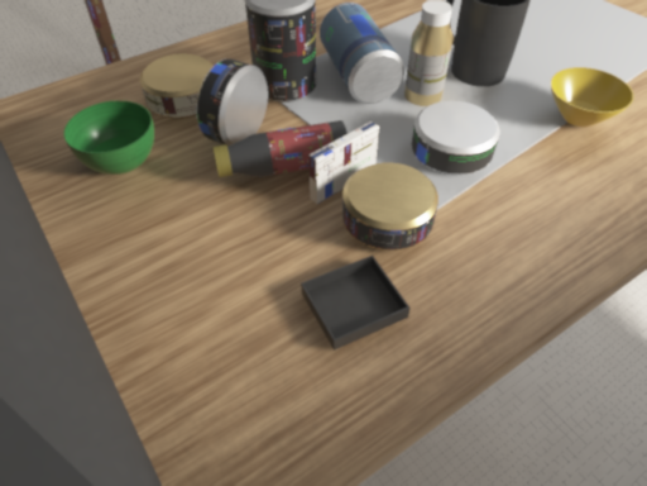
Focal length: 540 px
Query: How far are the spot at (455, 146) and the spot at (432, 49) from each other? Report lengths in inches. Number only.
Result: 4.7
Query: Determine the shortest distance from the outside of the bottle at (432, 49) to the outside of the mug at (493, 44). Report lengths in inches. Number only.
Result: 1.2
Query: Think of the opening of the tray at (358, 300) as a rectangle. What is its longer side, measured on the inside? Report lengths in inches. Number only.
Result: 2.5
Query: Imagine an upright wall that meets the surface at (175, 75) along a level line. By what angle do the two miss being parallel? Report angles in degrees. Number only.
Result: 90
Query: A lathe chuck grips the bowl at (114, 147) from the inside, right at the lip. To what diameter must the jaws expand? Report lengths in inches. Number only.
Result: 3.2
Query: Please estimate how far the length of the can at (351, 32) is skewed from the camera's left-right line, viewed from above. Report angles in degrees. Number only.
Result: 73
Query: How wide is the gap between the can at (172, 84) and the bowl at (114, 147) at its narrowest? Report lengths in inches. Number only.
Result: 1.3
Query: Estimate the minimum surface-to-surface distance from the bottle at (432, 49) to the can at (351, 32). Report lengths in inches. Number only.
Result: 0.2
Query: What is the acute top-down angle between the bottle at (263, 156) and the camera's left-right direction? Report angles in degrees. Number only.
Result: 14
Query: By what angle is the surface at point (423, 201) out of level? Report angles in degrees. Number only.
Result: 0
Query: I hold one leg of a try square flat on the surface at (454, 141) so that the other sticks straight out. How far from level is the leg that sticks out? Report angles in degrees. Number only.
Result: 89
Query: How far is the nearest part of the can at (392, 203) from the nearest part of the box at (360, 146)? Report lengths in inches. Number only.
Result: 0.5
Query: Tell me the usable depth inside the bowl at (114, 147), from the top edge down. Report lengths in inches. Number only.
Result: 1.4
